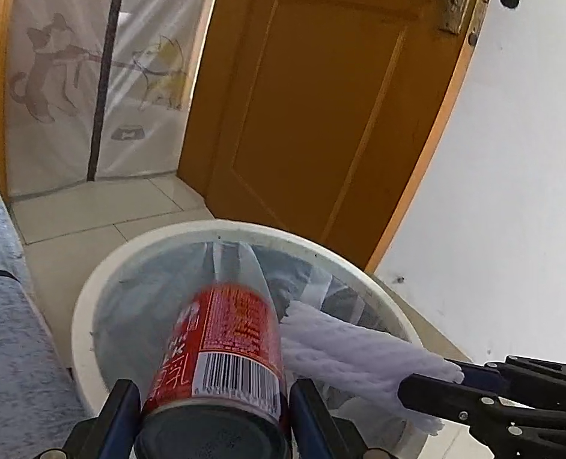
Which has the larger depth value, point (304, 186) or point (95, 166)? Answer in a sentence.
That's point (95, 166).
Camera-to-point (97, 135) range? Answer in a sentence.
It's roughly 121.1 centimeters from the lens.
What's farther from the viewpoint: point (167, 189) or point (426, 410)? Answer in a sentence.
It's point (167, 189).
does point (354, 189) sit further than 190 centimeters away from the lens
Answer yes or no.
No
